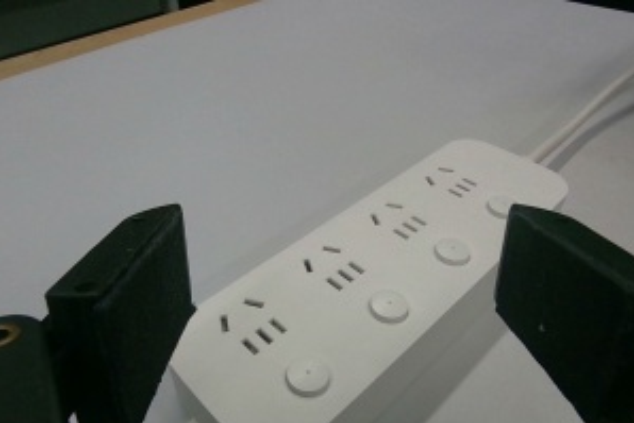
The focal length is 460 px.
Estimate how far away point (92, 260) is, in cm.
8.4
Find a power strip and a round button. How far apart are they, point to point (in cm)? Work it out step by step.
Power strip: at (307, 345), depth ≈ 16.3 cm
Round button: at (307, 377), depth ≈ 15.2 cm
Gap across the image ≈ 0.9 cm
Depth gap = 16.3 − 15.2 = 1.1 cm
Total distance = √(gap across the image² + depth gap²) = √(0.9² + 1.1²) = 1.4 cm
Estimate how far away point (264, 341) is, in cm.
16.4
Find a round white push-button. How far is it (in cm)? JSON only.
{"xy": [452, 249], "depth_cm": 19.4}
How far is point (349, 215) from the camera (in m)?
0.213
